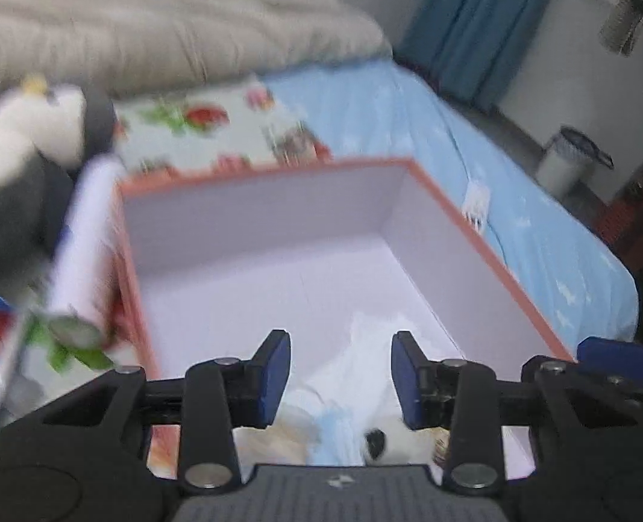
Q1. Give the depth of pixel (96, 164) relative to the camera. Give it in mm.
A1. ~430mm.

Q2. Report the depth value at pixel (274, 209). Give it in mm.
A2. ~433mm.

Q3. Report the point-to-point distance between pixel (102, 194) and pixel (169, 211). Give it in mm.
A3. ~97mm.

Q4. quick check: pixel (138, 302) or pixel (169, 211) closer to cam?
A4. Pixel (138, 302).

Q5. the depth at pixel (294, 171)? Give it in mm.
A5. ~411mm.

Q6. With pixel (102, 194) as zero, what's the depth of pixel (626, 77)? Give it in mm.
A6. ~1213mm.

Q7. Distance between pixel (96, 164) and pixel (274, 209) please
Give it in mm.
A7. ~202mm.

